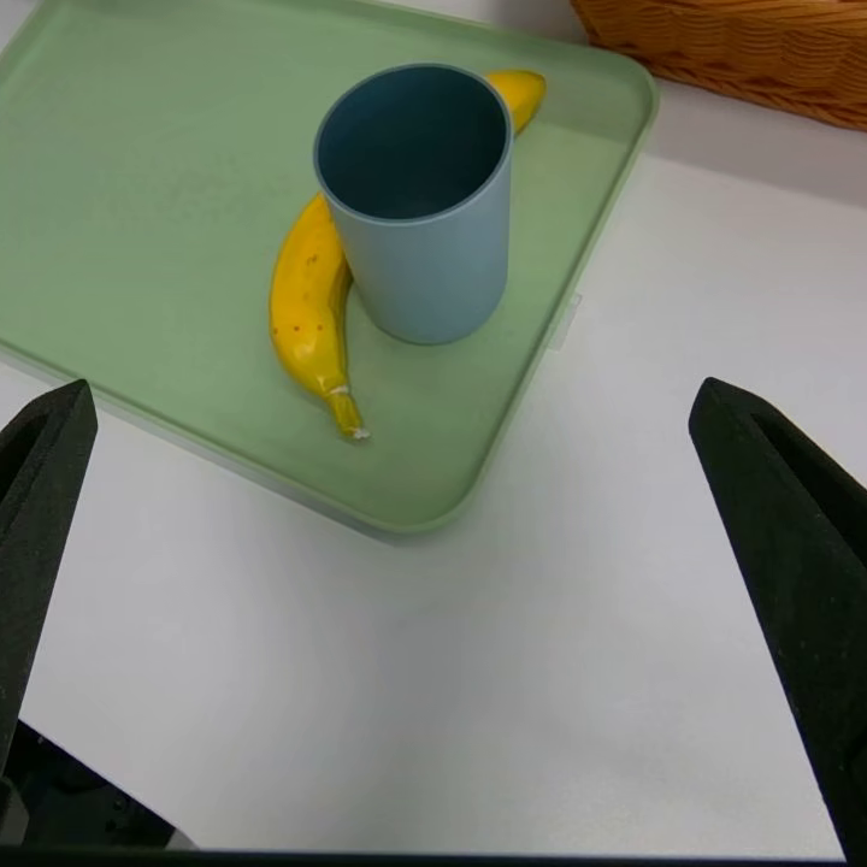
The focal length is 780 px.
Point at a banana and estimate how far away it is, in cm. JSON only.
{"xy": [308, 293], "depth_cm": 34.8}
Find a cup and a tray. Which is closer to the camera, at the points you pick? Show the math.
Cup: at (416, 134), depth ≈ 31.4 cm
Tray: at (83, 224), depth ≈ 43.3 cm
Comparison: 31.4 < 43.3
Closer: cup
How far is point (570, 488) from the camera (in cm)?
32.8
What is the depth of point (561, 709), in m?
0.30
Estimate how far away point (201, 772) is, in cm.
31.8
